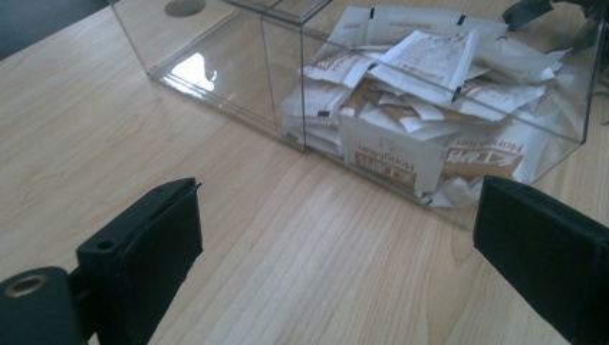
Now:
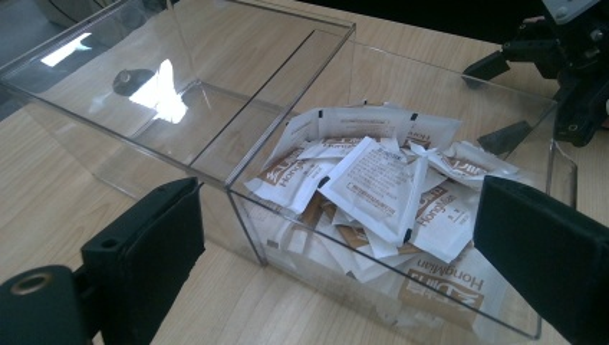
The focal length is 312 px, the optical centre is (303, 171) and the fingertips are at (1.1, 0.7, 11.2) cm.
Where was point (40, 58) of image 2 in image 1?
out of view
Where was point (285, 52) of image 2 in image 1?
out of view
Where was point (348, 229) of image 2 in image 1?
[394, 107]
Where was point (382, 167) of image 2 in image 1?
[432, 49]
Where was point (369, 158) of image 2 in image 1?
[419, 45]
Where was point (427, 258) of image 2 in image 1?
[467, 136]
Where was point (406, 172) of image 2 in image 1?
[456, 46]
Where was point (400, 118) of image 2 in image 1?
[447, 22]
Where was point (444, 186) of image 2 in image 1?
[487, 77]
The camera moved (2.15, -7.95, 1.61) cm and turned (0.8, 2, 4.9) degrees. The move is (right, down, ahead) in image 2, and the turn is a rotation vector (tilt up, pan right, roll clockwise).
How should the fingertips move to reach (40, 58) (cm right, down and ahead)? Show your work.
Same point in image 1: out of view, so can't triangulate
Depth ≈ 21.0 cm
Right of the camera ≈ -17.9 cm
Down from the camera ≈ -7.7 cm
From the fingertips = (right, down, depth) - fingertips = (-17.9, -7.7, 21.0) - (1.1, 0.7, 11.2) = (-19.0, -8.4, 9.8) cm
Between the fingers? no
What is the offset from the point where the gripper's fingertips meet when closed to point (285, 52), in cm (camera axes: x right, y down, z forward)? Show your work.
Same point in image 1: out of view, so can't triangulate
Depth ≈ 26.6 cm
Right of the camera = (x - centre x) * depth / focal length = (285 - 303) * 26.6 / 312 = -1.5 cm
Down from the camera = (y - centre y) * depth / focal length = (52 - 171) * 26.6 / 312 = -10.1 cm
From the fingertips = (right, down, depth) - fingertips = (-1.5, -10.1, 26.6) - (1.1, 0.7, 11.2) = (-2.6, -10.8, 15.4) cm
Between the fingers? no
